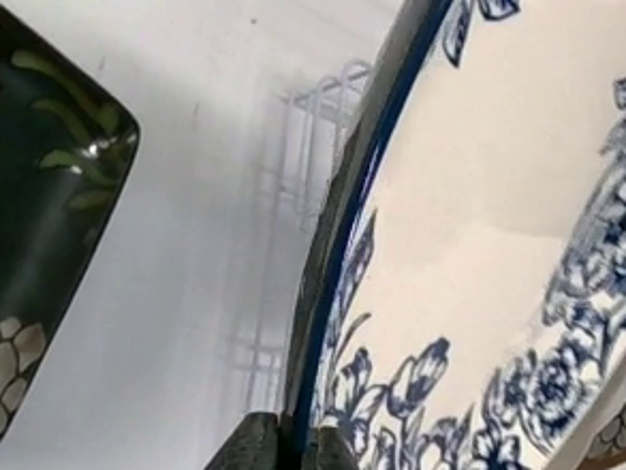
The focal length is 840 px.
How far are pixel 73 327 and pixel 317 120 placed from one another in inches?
8.60

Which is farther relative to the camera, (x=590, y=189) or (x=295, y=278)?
(x=295, y=278)

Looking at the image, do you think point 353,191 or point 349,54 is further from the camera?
point 349,54

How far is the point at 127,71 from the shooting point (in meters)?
0.466

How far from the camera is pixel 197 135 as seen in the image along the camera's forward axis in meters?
0.498

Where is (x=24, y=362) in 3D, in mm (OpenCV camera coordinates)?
(-137, 60, 396)

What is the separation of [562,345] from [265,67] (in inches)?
12.83

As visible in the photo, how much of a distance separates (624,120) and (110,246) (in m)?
0.294

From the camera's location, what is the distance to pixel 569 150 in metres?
0.231

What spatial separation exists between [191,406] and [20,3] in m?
0.235

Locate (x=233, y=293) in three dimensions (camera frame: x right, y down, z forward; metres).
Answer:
(-0.048, 0.037, 0.516)

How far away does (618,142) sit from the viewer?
9.77 inches

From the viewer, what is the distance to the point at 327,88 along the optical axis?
57.0 centimetres

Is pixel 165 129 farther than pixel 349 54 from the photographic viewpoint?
No

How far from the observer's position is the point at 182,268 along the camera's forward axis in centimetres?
49.0

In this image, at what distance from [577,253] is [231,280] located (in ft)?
0.954

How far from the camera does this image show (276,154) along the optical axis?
54.1cm

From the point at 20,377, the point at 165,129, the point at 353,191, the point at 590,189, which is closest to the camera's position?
the point at 353,191

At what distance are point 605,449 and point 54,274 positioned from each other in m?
0.362

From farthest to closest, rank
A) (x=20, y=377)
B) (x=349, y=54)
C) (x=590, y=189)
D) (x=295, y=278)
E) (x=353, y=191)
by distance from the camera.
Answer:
1. (x=349, y=54)
2. (x=295, y=278)
3. (x=20, y=377)
4. (x=590, y=189)
5. (x=353, y=191)

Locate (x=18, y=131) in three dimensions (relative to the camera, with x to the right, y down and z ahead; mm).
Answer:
(-140, -48, 409)

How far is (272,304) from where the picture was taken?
1.765 ft

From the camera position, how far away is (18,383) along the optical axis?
0.391m
